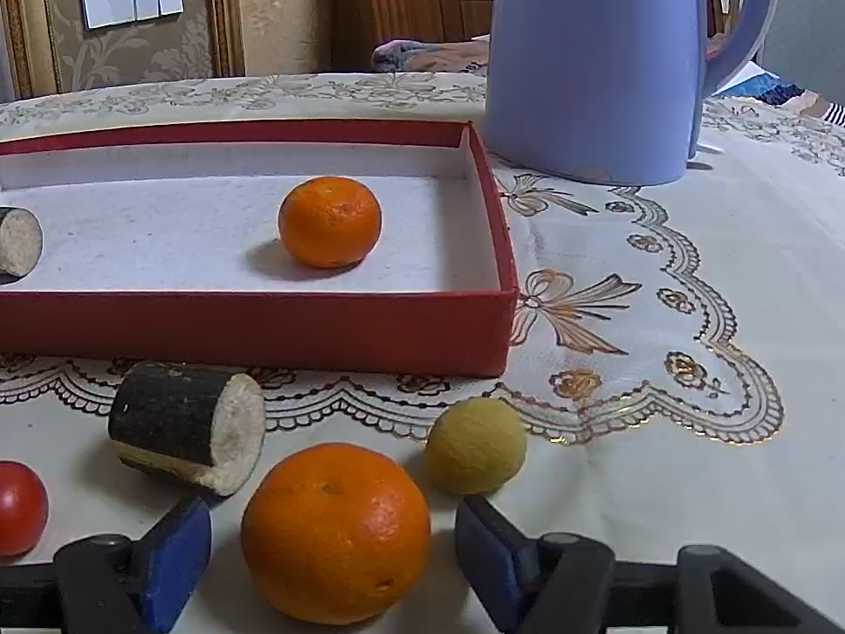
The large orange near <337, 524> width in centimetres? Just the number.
4.3
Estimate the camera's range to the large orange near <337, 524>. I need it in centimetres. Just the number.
13.4
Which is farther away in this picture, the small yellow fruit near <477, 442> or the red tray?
red tray
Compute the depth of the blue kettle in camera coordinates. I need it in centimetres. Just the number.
34.6
